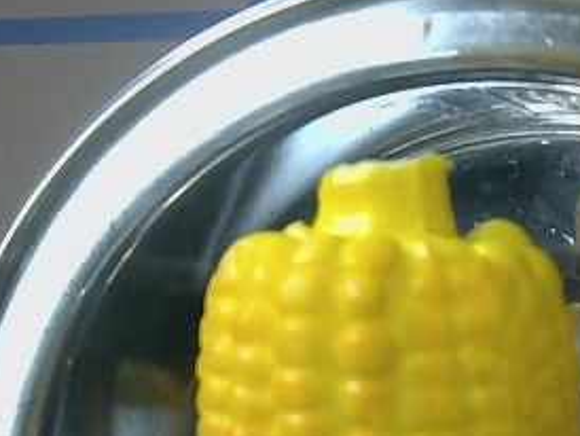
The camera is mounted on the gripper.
pixel (542, 396)/pixel (293, 5) farther from lens: pixel (293, 5)
pixel (193, 185)/pixel (536, 231) farther from lens: pixel (536, 231)
pixel (388, 428)/pixel (176, 295) farther from lens: pixel (176, 295)
pixel (470, 30) depth (from camera) (centimetres): 18
